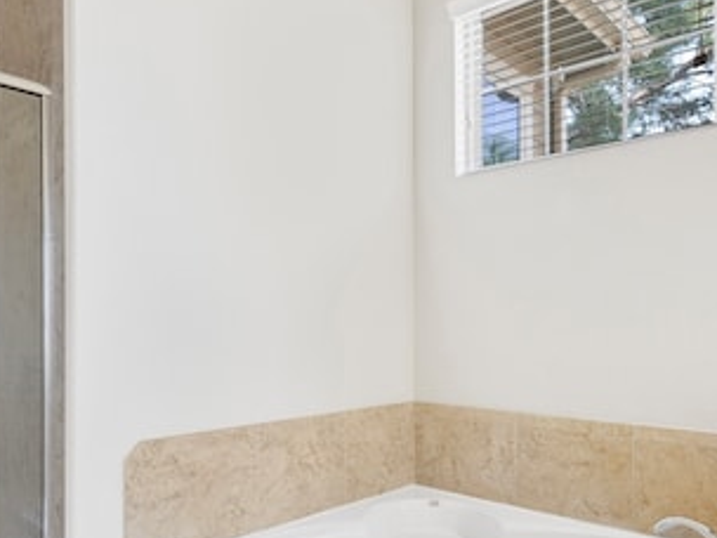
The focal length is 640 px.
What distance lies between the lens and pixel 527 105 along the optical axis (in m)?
2.67

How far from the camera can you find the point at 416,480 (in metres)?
2.81

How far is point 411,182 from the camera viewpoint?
2.93 metres

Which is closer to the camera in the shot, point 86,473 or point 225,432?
point 86,473

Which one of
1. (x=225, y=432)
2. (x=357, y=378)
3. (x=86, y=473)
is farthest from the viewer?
(x=357, y=378)

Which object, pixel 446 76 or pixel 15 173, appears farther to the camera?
pixel 446 76

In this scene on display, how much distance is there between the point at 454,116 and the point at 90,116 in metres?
1.52

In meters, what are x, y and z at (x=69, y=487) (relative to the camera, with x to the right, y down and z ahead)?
(-0.83, 0.63, 1.77)

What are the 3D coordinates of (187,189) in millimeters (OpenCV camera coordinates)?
(-555, -248, 2096)

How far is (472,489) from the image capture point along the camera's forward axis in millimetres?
2607

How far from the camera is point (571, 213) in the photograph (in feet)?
7.92

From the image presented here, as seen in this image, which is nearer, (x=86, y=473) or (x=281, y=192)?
(x=86, y=473)

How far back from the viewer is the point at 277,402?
2.31m

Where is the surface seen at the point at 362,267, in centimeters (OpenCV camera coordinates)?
(1, 0, 268)

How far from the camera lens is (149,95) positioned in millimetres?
2031

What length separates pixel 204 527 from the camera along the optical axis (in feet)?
6.65

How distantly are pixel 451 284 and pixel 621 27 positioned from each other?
114cm

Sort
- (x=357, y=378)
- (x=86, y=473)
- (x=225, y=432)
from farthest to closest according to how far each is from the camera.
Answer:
(x=357, y=378) > (x=225, y=432) > (x=86, y=473)

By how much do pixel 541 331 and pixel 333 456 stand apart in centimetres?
93

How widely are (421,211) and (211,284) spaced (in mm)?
1119

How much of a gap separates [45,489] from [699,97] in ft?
7.93

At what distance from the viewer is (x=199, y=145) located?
7.02 ft

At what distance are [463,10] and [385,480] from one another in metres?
2.01
